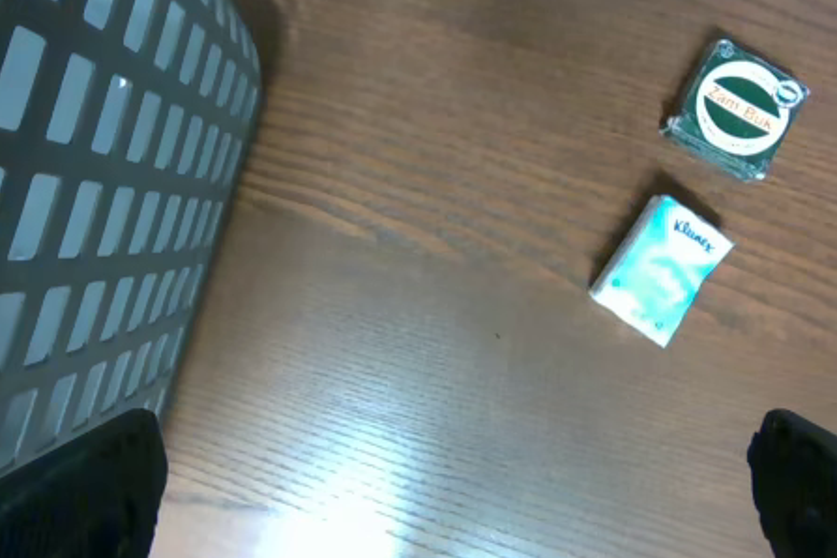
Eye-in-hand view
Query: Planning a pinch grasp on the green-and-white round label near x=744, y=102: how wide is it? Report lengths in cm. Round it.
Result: Roughly 6 centimetres.
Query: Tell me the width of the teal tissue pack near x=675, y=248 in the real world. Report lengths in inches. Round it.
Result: Roughly 2 inches.
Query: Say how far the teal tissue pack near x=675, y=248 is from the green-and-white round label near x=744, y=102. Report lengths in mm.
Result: Roughly 98 millimetres.
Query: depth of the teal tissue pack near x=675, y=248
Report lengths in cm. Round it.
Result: Roughly 35 centimetres.
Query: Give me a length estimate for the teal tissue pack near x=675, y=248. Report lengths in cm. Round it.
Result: Roughly 7 centimetres.
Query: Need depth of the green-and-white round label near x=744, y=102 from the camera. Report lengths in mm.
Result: Roughly 357 millimetres.
